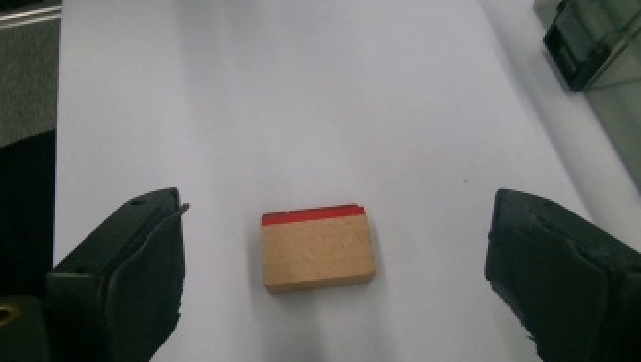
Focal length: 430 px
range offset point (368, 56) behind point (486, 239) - 3.3 cm
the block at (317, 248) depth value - 13.7 cm
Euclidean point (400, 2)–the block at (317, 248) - 12.6 cm
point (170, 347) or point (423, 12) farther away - point (423, 12)
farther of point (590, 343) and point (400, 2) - point (400, 2)
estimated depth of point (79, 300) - 6.0 cm
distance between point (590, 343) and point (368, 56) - 14.4 cm
